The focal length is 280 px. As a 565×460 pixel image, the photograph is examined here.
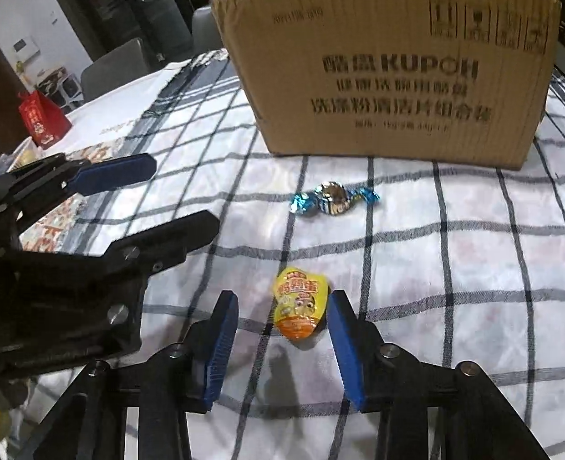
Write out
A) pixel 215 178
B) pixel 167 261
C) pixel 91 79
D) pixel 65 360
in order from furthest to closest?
pixel 91 79, pixel 215 178, pixel 167 261, pixel 65 360

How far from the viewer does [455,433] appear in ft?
0.17

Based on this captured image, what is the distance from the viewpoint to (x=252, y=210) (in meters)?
0.23

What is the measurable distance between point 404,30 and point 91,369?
8.47 inches

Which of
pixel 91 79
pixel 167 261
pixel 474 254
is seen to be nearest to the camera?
pixel 167 261

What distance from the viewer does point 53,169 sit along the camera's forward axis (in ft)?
0.42

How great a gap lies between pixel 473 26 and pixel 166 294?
0.28m

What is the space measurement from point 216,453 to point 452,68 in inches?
11.01

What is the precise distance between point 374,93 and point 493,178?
12.2cm

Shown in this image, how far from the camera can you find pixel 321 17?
0.13m

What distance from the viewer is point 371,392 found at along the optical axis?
6.8cm

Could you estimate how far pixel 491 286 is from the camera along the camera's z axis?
14.0 cm

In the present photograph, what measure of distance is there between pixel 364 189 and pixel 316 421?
0.505 feet

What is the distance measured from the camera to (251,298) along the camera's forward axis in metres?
0.18

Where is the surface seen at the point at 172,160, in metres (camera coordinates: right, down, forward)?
(-0.130, -0.082, 0.308)

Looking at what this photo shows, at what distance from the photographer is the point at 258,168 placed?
255 mm

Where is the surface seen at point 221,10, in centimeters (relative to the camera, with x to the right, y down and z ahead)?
(-4.0, -14.2, 13.8)

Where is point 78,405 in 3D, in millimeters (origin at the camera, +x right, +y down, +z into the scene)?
(-62, 54, 56)

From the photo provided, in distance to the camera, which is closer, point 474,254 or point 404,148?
point 474,254

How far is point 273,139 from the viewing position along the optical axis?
0.766 ft

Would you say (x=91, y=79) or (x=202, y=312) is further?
(x=91, y=79)

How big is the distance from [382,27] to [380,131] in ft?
0.27

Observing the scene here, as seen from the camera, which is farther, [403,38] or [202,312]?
[202,312]
